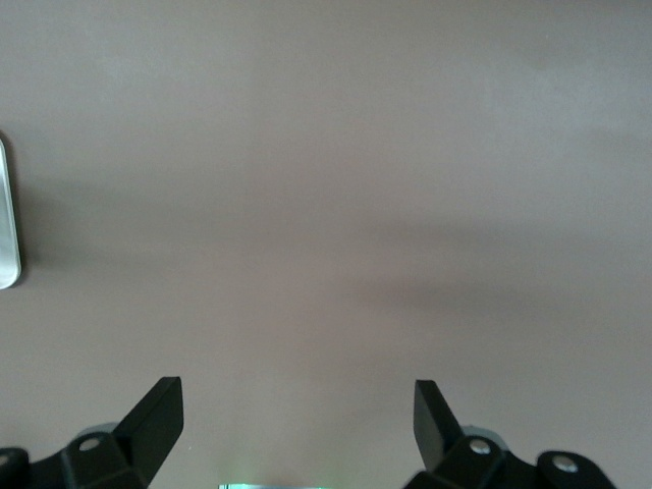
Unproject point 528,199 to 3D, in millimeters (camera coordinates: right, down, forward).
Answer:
(276, -65, 542)

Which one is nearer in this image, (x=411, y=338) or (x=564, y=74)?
(x=564, y=74)

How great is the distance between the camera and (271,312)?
57.1 cm

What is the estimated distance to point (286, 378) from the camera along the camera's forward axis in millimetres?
605

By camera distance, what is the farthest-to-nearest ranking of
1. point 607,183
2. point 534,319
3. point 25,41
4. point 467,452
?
point 534,319 → point 607,183 → point 25,41 → point 467,452

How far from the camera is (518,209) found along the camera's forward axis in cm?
54.5

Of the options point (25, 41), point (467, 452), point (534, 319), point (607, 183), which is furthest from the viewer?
point (534, 319)

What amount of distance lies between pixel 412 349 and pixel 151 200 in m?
0.430

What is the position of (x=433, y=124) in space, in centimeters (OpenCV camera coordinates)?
(13.5, -15.6, 50.7)

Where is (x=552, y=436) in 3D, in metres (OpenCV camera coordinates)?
(0.381, 0.324, 0.664)

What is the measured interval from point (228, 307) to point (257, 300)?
43 mm

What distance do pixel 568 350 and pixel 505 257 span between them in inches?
7.91

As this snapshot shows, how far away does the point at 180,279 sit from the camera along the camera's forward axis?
0.550 meters

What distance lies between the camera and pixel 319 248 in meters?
0.547

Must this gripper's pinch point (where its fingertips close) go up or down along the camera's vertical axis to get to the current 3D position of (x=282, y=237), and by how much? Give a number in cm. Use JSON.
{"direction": "up", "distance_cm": 7.1}

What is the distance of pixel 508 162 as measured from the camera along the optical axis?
525 millimetres

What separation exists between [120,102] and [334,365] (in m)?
0.462

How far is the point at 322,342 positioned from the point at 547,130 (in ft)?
1.401

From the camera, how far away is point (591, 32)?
48.4 cm

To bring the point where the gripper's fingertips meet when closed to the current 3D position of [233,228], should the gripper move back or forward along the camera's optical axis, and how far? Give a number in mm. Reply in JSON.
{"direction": "forward", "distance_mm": 369}

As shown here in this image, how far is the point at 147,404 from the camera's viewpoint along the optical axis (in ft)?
0.416

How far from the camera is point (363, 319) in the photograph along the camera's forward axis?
582mm

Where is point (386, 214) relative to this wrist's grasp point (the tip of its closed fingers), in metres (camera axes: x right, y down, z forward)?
(0.090, -0.103, 0.374)

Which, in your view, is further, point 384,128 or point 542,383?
point 542,383

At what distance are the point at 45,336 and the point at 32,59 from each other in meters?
0.372

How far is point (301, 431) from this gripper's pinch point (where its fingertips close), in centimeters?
53.1
